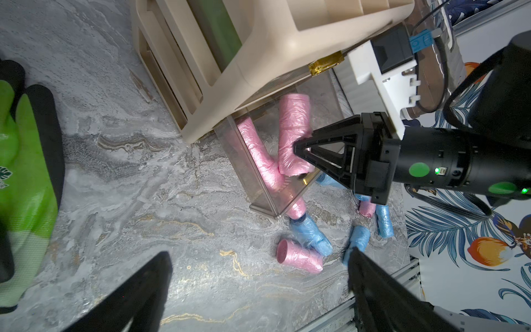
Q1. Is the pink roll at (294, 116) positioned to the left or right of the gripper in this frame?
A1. right

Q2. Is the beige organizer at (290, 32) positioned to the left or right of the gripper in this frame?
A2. right

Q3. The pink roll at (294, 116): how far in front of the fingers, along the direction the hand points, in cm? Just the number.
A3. 18.3

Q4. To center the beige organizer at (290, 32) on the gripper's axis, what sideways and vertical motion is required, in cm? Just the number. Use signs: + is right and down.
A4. [1.4, -9.7]

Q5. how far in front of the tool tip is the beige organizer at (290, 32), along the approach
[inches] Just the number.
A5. 1.6

